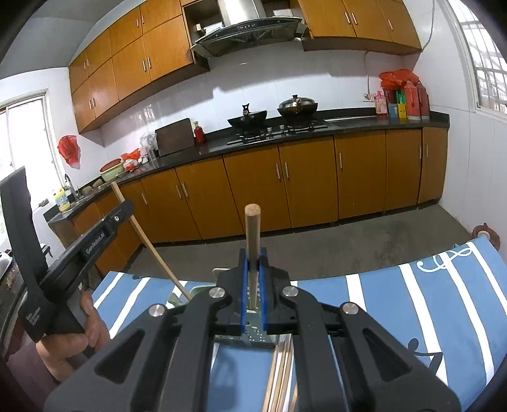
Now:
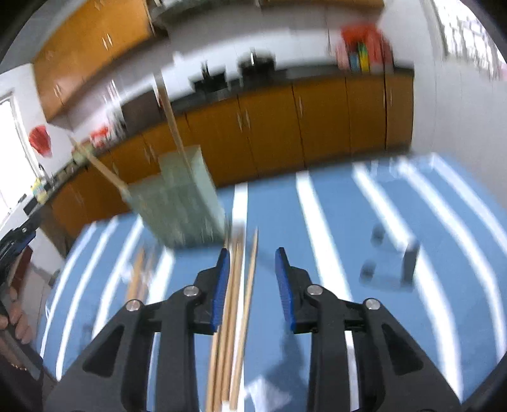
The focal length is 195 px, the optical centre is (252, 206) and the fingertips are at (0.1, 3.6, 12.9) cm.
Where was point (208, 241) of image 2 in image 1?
[258, 345]
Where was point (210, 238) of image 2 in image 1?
[259, 344]
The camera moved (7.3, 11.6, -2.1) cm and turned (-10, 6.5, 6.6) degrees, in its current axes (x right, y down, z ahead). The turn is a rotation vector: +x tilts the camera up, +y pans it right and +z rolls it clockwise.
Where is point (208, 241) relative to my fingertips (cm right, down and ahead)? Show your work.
Match in image 1: (258, 345)
Lens distortion: too large to triangulate
Depth by eye ≈ 31.5 cm
Right of the camera ≈ -7.3 cm
Down from the camera ≈ 5.8 cm
Offset = (right, down, depth) − fingertips = (-7.3, 5.8, 31.5) − (0.1, 3.6, 12.9) = (-7.4, 2.2, 18.6) cm
Is that point where the fingertips would close? no
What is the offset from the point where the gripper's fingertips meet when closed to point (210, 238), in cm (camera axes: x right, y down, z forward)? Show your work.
Match in image 1: (259, 344)
Lens distortion: too large to triangulate
Depth by eye ≈ 31.1 cm
Right of the camera ≈ -6.9 cm
Down from the camera ≈ 5.2 cm
Offset = (right, down, depth) − fingertips = (-6.9, 5.2, 31.1) − (0.1, 3.6, 12.9) = (-7.0, 1.6, 18.2) cm
Is that point where the fingertips would close? no
